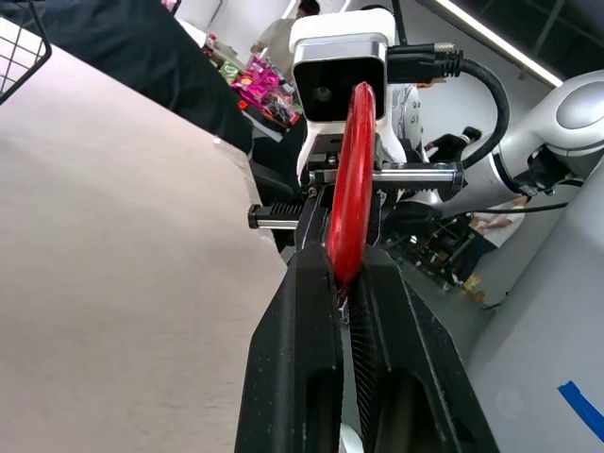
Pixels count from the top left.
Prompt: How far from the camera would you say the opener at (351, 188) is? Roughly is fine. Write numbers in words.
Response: Eight centimetres.

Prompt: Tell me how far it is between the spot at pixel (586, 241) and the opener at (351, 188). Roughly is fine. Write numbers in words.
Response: Twenty-five centimetres.

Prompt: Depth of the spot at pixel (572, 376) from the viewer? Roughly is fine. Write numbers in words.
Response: Twenty-three centimetres.

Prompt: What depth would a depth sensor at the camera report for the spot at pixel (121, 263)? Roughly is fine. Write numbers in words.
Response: Twenty-five centimetres.

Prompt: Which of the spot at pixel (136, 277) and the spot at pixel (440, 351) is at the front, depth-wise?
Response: The spot at pixel (440, 351).

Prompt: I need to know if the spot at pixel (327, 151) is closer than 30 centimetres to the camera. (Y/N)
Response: Y.

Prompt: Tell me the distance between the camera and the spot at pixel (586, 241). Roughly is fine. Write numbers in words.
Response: Twenty-five centimetres.

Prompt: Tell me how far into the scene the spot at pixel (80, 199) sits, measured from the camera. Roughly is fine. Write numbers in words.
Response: Twenty-seven centimetres.

